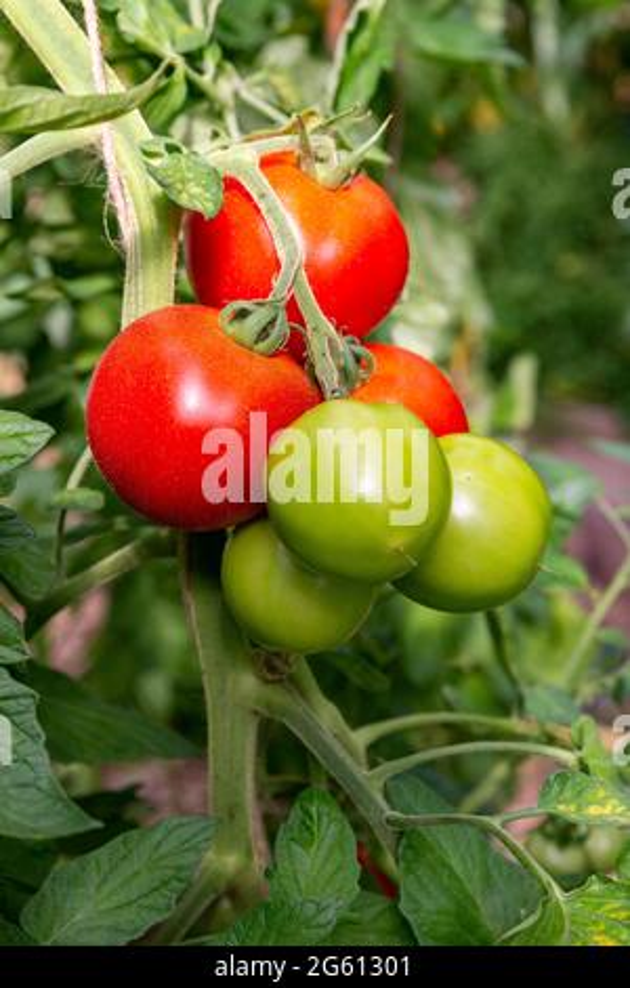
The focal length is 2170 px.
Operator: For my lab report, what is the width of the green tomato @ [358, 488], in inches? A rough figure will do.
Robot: approx. 2 in
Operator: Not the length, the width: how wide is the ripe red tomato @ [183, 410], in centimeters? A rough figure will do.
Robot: approx. 7 cm
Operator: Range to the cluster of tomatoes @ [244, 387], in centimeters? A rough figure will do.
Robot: approx. 67 cm
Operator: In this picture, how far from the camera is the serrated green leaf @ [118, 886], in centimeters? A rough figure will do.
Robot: approx. 69 cm
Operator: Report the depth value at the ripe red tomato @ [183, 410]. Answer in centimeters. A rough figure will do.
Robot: approx. 67 cm
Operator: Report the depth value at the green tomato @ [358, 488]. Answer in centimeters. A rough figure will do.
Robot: approx. 65 cm
